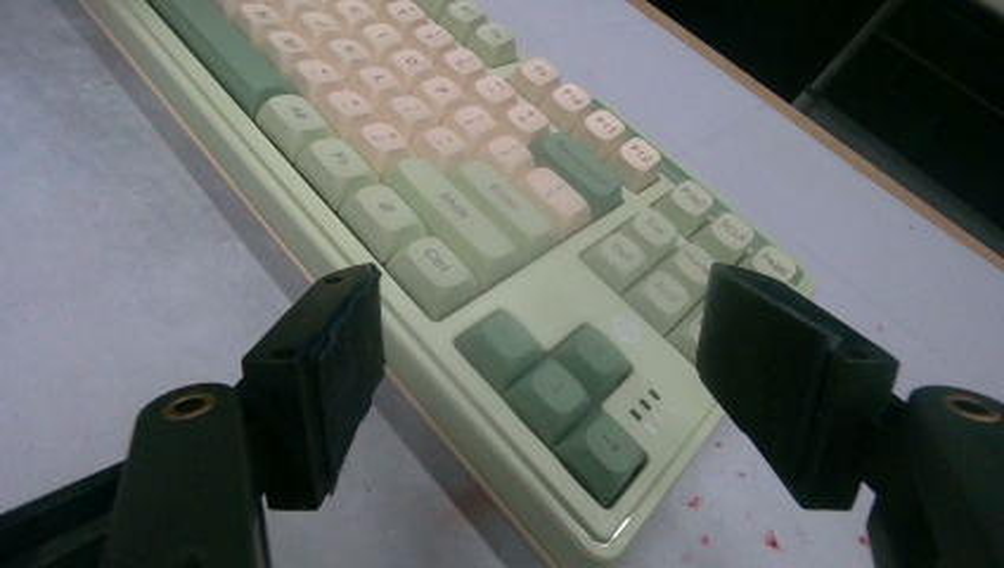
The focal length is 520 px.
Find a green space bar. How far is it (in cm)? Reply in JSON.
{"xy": [223, 50], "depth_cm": 17.3}
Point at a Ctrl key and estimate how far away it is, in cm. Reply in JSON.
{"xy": [429, 273], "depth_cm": 14.3}
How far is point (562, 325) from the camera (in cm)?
15.4
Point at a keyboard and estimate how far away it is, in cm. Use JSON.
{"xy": [406, 140], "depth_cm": 17.8}
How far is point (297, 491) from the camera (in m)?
0.069
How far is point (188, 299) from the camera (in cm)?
14.5
